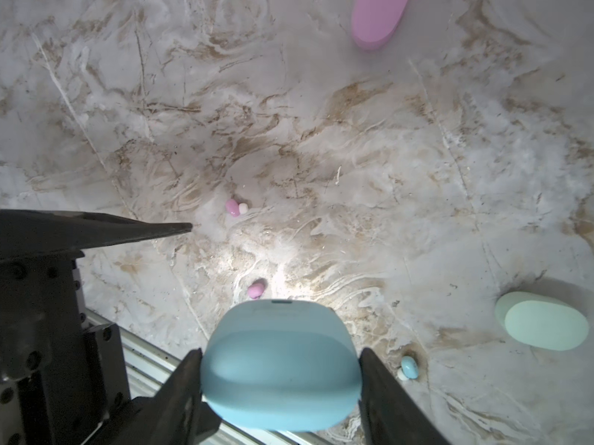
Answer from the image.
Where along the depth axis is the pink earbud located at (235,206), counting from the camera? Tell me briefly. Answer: The pink earbud located at (235,206) sits about 29.0cm away.
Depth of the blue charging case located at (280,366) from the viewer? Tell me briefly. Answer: Roughly 8.7cm.
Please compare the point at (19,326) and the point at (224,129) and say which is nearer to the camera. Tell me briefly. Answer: The point at (19,326) is the nearer one.
